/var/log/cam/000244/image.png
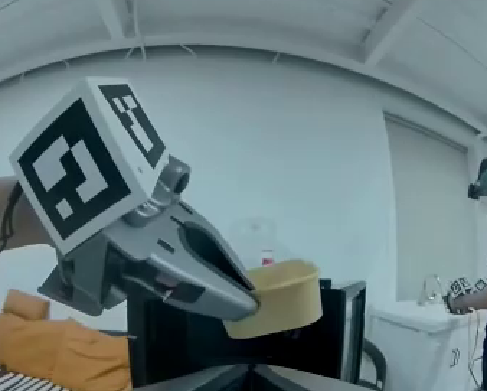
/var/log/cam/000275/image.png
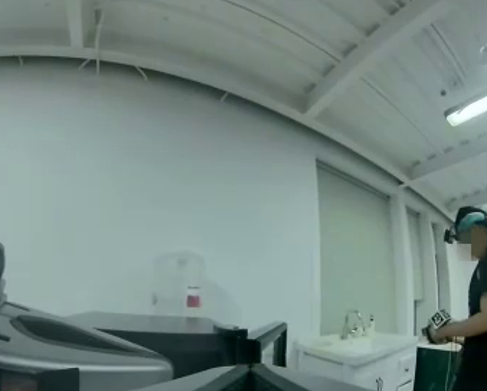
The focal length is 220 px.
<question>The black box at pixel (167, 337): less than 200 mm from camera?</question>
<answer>No.</answer>
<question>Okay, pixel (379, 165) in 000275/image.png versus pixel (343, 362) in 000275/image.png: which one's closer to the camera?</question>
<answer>Pixel (343, 362) in 000275/image.png.</answer>
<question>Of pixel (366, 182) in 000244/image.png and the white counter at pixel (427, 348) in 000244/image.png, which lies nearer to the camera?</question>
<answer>The white counter at pixel (427, 348) in 000244/image.png.</answer>
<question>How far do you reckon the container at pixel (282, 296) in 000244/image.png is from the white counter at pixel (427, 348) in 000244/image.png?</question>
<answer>1235 mm.</answer>
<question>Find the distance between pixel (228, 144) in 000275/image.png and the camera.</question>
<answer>1640 mm.</answer>
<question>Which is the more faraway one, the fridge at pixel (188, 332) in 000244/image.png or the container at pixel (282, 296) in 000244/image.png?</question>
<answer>The fridge.</answer>
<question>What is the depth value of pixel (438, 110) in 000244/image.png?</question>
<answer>1822 mm.</answer>
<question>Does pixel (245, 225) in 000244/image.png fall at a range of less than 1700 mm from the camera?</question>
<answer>Yes.</answer>
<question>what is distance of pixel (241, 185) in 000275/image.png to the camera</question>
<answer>1553 mm.</answer>
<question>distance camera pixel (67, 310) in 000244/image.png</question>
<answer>1044 mm.</answer>
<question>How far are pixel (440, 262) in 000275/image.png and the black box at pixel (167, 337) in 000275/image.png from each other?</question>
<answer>4349 mm.</answer>
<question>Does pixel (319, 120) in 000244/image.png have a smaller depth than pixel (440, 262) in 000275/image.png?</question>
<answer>Yes.</answer>
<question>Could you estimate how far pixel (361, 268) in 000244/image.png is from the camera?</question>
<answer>1267 mm.</answer>
